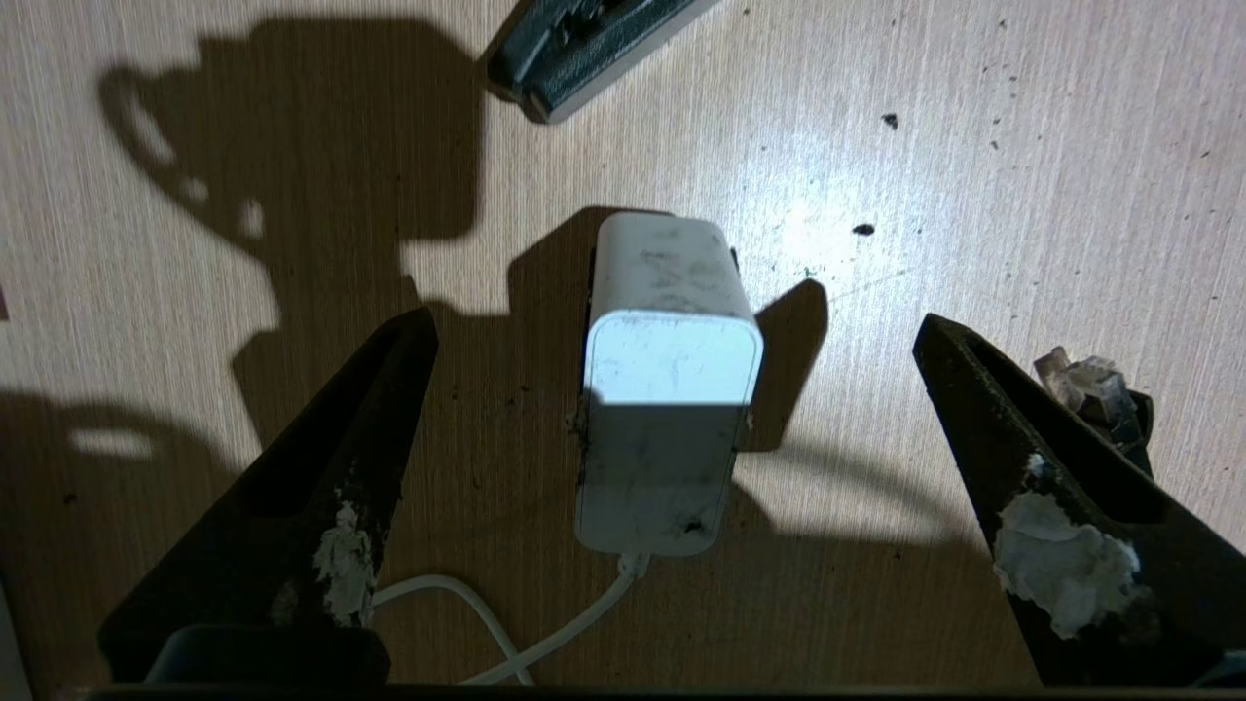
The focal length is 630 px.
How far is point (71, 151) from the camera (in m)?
0.15
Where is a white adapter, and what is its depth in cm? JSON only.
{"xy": [673, 388], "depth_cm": 10.3}
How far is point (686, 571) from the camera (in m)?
0.18
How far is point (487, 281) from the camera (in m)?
0.15
